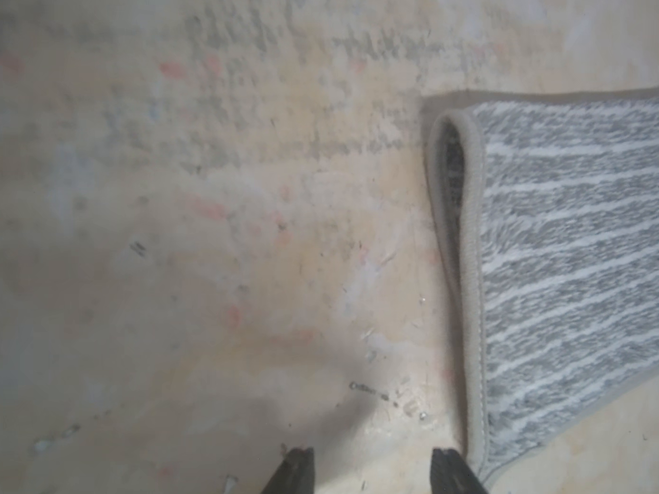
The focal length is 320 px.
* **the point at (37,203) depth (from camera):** 3 inches
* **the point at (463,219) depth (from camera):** 4 inches
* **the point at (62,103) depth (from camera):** 3 inches
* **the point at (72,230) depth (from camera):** 3 inches
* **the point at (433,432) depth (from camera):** 5 inches
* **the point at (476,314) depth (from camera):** 4 inches
